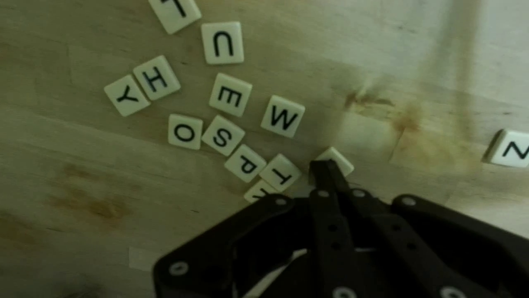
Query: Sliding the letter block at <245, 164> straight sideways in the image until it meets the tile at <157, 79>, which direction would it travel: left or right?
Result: Left
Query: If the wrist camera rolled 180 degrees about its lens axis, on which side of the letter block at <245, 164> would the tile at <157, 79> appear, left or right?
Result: Right
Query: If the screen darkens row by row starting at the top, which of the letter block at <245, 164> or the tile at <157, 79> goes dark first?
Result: The tile
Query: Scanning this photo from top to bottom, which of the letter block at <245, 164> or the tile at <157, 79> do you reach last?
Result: The letter block
